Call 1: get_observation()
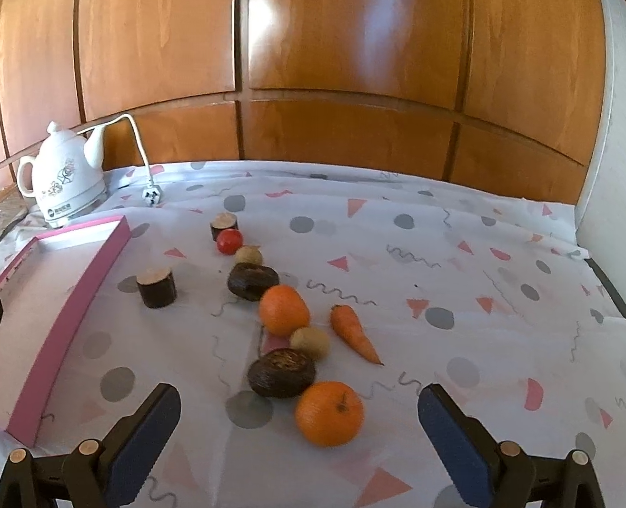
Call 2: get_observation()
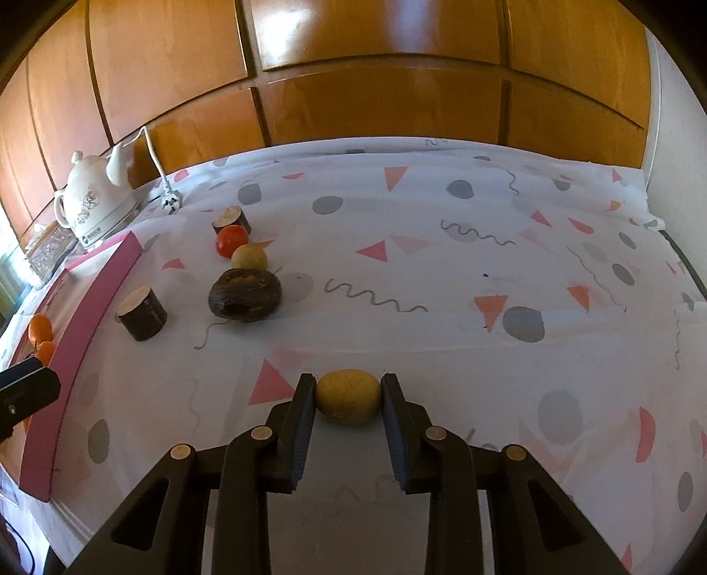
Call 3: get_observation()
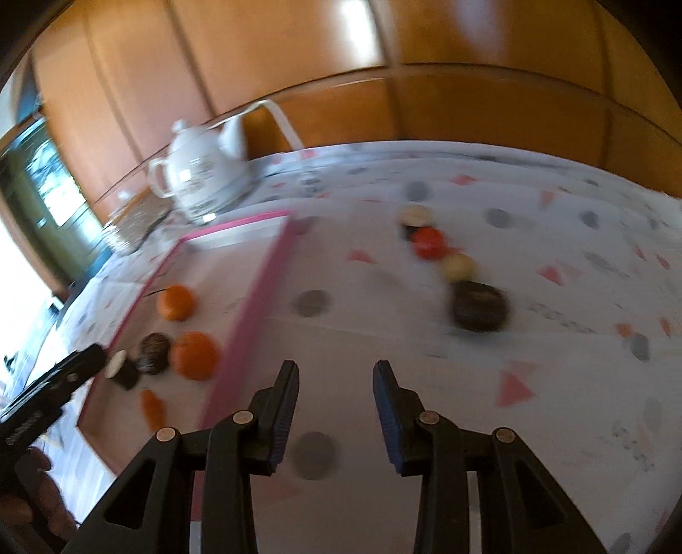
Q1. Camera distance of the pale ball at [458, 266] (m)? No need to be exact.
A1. 0.19 m

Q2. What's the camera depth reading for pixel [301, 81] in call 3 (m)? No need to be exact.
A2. 0.34 m

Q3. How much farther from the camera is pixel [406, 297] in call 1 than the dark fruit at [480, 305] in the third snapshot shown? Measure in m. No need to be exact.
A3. 0.12 m

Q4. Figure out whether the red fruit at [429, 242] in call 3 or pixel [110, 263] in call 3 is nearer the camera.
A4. the red fruit at [429, 242] in call 3

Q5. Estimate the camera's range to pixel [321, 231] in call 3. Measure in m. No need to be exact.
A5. 0.28 m

